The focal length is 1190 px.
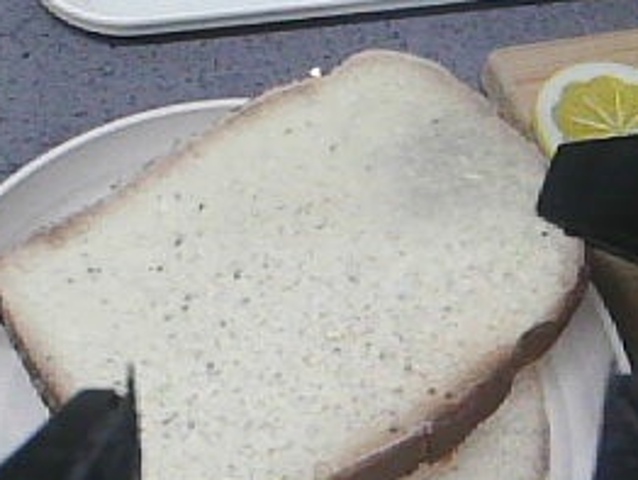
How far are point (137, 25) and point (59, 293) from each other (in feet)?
0.451

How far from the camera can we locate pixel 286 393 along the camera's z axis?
28.2 centimetres

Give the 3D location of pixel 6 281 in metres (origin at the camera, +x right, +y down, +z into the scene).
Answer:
(-0.078, 0.010, 0.303)

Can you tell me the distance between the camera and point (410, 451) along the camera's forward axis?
28.4 cm

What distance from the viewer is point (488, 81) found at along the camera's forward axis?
0.415 m

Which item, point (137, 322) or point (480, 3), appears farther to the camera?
point (480, 3)

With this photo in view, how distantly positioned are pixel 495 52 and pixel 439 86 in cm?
10.0

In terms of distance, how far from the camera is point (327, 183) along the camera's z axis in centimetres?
30.9

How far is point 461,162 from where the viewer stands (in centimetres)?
30.9

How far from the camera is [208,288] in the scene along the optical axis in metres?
0.297

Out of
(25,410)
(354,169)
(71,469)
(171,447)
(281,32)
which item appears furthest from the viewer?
(281,32)

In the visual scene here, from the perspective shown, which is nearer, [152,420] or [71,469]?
[71,469]

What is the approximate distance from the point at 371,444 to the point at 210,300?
5.4 cm

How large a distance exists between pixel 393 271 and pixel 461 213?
0.024 metres

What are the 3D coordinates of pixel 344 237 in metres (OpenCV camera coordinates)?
(0.007, -0.001, 0.302)

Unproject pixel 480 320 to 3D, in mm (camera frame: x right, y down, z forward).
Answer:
(39, 19, 288)

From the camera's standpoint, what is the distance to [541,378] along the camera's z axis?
33.7cm

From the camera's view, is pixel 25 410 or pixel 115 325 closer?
pixel 115 325

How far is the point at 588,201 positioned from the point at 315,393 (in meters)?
0.080

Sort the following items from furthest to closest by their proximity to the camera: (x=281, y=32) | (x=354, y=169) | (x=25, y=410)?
(x=281, y=32) → (x=25, y=410) → (x=354, y=169)

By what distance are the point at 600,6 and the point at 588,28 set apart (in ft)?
0.049

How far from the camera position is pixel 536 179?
0.303 m

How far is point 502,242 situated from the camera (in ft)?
0.973
